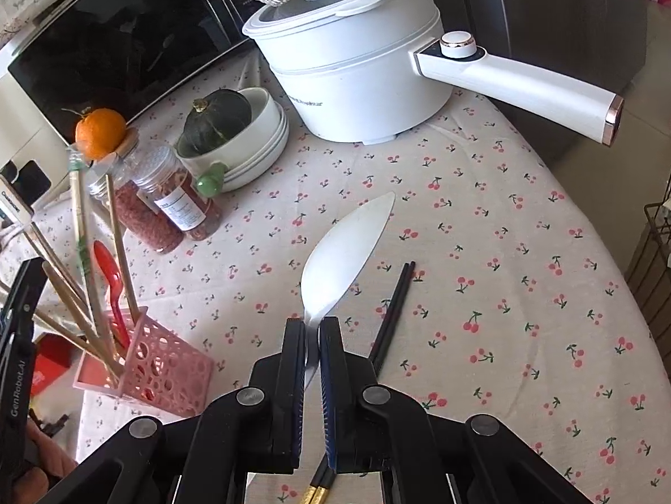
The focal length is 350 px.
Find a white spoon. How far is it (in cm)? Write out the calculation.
Pixel: (341, 253)
Edge pixels: (304, 268), (348, 288)
Apparent size = sqrt((348 - 304)^2 + (288 - 268)^2) = 48 px
Actual size ≈ 1.9 cm
Distance from the camera = focal length * actual size / apparent size = 350 * 1.9 / 48 = 13.9 cm
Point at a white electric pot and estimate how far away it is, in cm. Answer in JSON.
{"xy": [360, 56], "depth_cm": 30.7}
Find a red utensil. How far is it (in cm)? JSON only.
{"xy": [106, 261], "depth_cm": 21.0}
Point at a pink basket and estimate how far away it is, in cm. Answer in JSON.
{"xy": [165, 374], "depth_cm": 25.4}
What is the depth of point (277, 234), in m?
0.382
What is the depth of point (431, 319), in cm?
25.6
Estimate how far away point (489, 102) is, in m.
0.374
